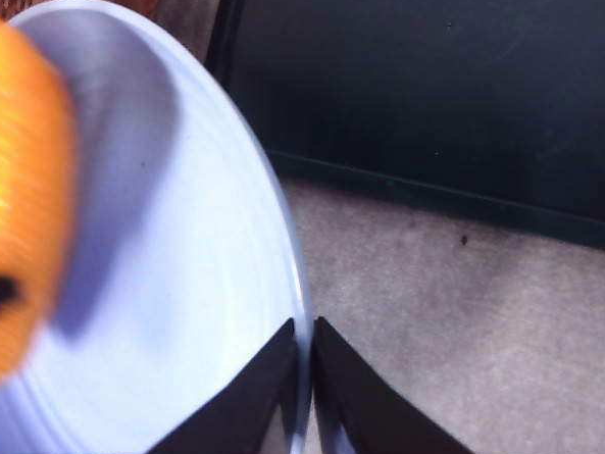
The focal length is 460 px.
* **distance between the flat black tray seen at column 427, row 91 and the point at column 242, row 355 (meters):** 0.15
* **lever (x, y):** no lever in this image
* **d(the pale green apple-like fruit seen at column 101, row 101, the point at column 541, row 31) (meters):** no pale green apple-like fruit in this image
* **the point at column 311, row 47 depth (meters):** 0.25
